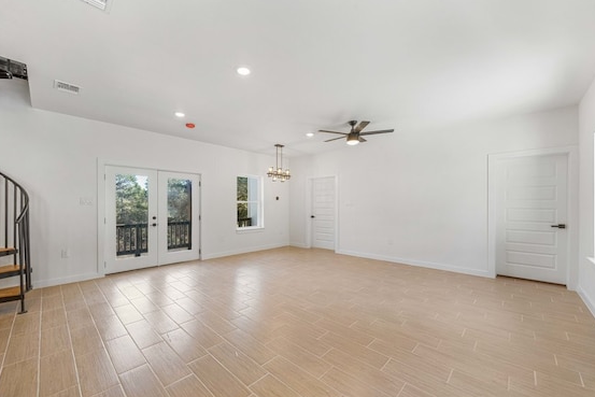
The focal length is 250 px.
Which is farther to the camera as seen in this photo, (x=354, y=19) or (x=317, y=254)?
(x=317, y=254)

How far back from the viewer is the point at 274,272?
479 cm

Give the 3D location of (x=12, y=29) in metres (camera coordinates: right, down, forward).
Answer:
(-2.42, -1.42, 2.01)

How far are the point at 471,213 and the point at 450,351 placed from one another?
339 cm

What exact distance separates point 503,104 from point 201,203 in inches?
230

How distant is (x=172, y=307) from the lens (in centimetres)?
306

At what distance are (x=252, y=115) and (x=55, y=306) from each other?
3.84 metres

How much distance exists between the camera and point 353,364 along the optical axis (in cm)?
207

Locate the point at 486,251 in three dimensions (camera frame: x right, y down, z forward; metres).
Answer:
(3.39, 0.97, 4.77)

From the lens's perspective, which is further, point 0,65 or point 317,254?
point 317,254

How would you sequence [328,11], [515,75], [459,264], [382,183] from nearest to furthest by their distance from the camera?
[328,11] → [515,75] → [459,264] → [382,183]

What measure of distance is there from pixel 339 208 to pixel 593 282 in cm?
441

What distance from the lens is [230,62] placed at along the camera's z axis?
2.65 m

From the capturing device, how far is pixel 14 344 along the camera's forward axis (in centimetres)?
212

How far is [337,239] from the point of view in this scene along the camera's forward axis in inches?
269

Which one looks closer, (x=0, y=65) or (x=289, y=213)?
(x=0, y=65)

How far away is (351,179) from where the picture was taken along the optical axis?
6.63m

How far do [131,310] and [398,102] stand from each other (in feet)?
15.1

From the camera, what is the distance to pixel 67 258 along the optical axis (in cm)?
392

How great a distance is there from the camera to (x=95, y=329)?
245 cm

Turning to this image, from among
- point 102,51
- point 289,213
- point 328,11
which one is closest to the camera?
point 328,11

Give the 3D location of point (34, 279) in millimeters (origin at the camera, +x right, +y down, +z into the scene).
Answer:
(-4104, 1261, 3607)

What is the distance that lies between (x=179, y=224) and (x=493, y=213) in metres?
6.20
